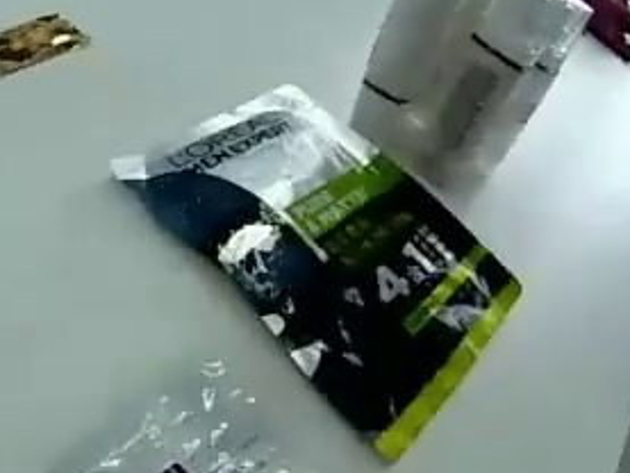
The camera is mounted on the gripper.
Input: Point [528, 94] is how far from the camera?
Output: 22.0 cm
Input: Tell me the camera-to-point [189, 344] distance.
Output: 15.1 cm
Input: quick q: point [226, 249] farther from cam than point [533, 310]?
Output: nope
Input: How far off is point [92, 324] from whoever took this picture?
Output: 14.5 cm
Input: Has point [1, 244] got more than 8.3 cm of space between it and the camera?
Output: yep
